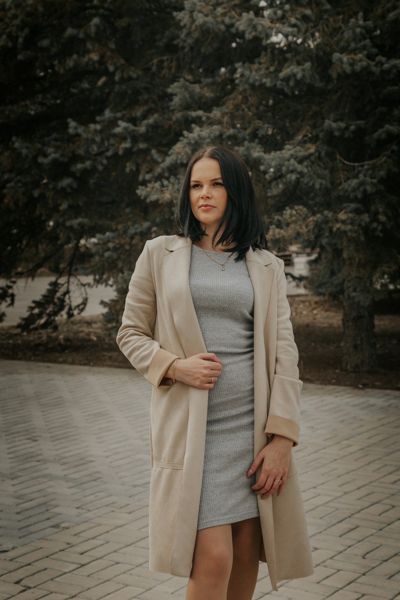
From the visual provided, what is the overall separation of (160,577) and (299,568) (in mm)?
1684

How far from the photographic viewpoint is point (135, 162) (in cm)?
973

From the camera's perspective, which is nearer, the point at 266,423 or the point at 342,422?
the point at 266,423

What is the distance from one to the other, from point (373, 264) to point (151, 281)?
23.1 feet

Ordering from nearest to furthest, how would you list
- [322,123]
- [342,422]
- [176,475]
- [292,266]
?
[176,475], [342,422], [322,123], [292,266]

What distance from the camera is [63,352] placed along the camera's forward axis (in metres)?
13.0

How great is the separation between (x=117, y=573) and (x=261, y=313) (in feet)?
7.26

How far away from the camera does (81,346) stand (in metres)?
13.7

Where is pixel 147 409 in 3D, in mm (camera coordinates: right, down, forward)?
(-623, 1287, 8517)

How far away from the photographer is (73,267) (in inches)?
507

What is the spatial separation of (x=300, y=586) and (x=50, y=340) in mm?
10896

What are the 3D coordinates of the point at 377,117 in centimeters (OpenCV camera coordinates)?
(216, -222, 878)

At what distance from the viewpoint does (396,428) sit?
7.23 meters

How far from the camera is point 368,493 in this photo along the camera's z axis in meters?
5.32

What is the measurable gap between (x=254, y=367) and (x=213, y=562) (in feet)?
2.16

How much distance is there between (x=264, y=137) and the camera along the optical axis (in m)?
9.39

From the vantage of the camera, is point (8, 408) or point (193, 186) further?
point (8, 408)

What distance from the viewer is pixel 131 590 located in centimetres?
382

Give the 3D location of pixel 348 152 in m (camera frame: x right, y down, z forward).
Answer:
(1.96, -1.94, 9.52)

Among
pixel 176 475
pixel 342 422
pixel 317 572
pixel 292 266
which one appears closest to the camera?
pixel 176 475

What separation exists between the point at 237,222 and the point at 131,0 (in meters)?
8.38

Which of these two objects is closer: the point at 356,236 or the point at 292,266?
the point at 356,236

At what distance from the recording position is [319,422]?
7.55 m
